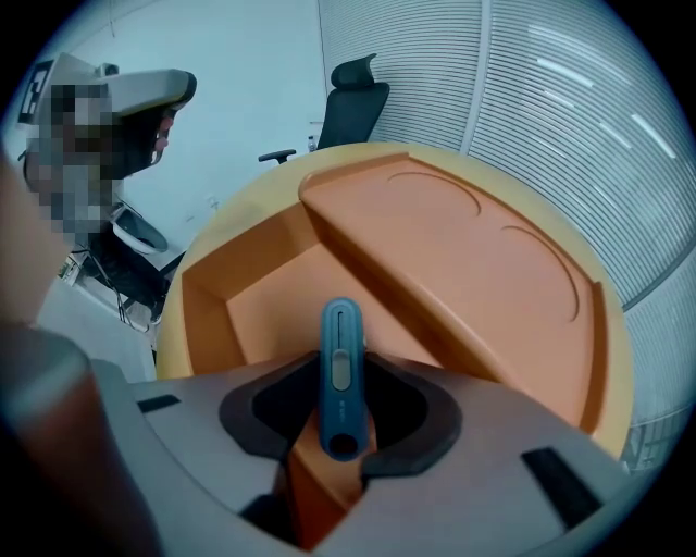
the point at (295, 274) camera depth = 16 cm.
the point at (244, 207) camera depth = 25 cm.
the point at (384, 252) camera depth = 9 cm.
